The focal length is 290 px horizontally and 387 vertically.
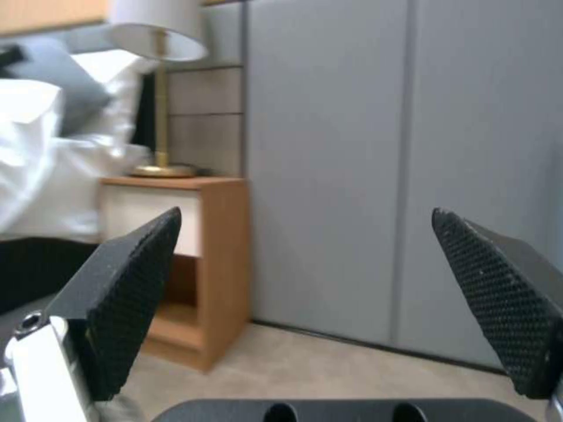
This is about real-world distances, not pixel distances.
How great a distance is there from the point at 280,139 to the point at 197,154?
1.109 ft

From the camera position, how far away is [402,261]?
3.101ft

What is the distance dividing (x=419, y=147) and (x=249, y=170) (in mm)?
582

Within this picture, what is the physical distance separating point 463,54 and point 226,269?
86.7cm

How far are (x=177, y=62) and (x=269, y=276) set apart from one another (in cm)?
71.4

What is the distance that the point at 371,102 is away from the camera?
91.1 centimetres

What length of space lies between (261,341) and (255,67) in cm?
73.9

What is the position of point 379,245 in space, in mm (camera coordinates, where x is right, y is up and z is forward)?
(330, -89, 962)

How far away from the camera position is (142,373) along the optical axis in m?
0.846

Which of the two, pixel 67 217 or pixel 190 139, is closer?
pixel 67 217

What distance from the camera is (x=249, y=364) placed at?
2.987 ft

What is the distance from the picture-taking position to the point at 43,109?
2.230ft

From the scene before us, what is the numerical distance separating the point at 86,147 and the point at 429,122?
1.050m

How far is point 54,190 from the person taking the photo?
0.781 meters

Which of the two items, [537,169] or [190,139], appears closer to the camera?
[537,169]

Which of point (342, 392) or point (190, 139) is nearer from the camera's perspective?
point (342, 392)

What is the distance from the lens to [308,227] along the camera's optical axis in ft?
3.386

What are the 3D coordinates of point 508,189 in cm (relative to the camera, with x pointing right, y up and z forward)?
(65.9, 4.5, 81.8)

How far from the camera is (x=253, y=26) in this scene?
0.997 meters

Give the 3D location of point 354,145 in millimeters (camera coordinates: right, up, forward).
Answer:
(240, 163, 945)

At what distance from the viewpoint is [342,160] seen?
0.964m
